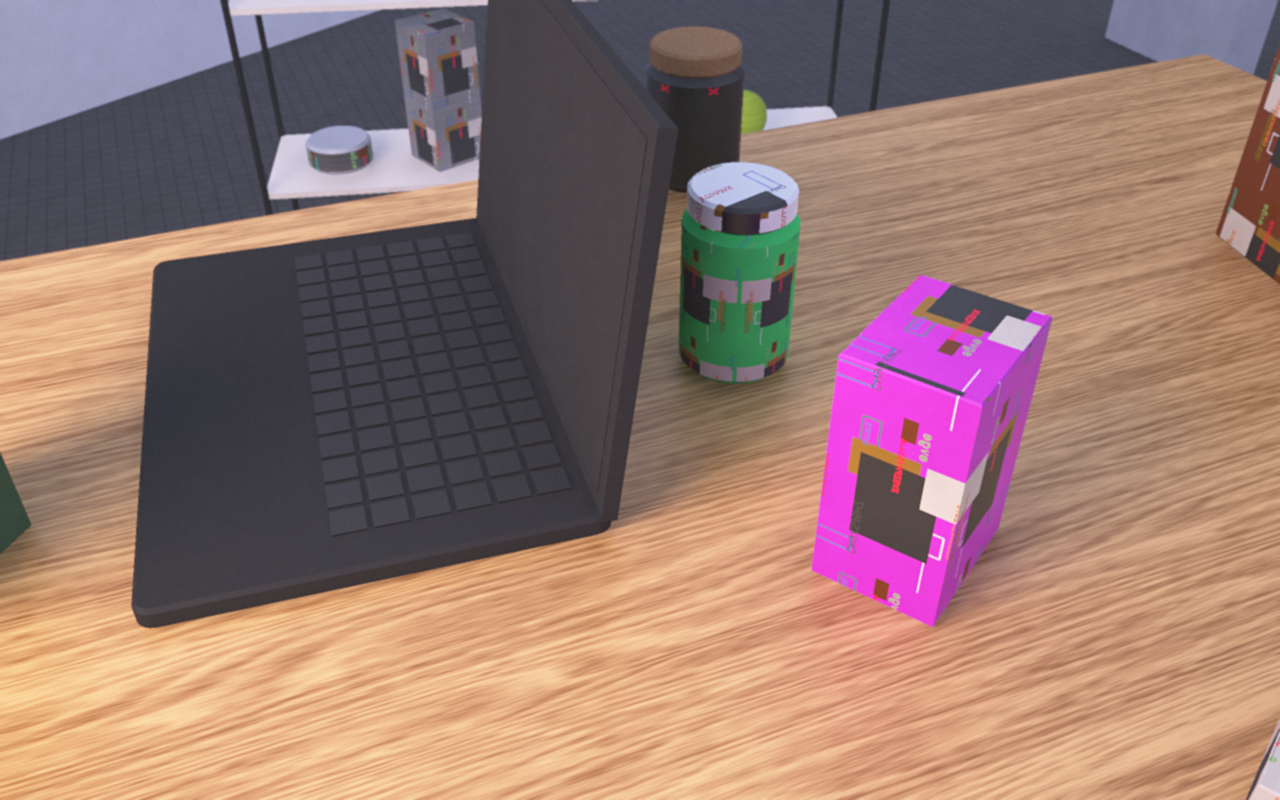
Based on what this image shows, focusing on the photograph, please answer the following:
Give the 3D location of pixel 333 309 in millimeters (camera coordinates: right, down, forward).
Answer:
(-179, -53, 667)

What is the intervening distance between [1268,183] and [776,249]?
35.6cm

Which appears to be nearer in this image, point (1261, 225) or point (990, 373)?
point (990, 373)

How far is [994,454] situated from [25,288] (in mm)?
587

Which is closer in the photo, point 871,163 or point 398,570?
point 398,570

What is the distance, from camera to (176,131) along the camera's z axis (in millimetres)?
2790

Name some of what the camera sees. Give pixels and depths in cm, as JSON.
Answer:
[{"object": "jar", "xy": [698, 96], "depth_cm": 76.5}]

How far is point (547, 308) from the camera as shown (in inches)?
23.27

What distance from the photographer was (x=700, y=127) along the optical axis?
2.554 ft

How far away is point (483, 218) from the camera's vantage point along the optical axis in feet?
2.412

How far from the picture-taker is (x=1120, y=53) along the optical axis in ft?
10.609

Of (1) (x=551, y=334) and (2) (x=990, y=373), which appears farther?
(1) (x=551, y=334)

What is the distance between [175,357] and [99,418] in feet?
0.168

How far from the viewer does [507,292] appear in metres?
0.682

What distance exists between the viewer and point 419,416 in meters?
0.583

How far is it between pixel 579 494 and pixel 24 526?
258mm

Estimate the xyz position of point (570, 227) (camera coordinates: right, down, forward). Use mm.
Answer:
(-33, -81, 539)

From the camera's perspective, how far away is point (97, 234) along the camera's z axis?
2.369 meters
